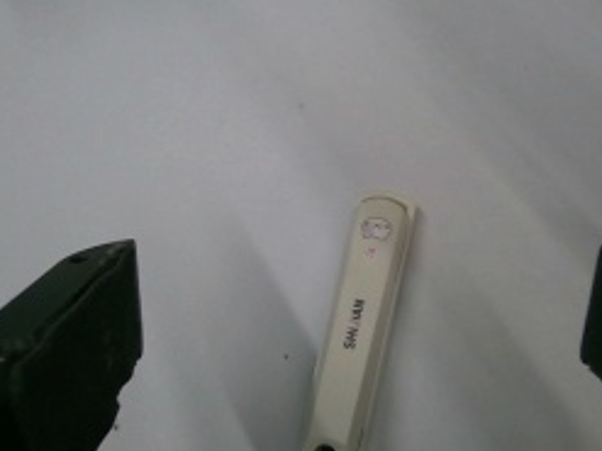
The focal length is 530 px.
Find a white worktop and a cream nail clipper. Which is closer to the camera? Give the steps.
White worktop: at (159, 81), depth ≈ 16.8 cm
Cream nail clipper: at (359, 342), depth ≈ 11.4 cm
Comparison: 11.4 < 16.8
Closer to the camera: cream nail clipper
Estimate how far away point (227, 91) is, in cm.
16.2
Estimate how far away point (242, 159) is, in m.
0.150
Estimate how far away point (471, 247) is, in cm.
13.0
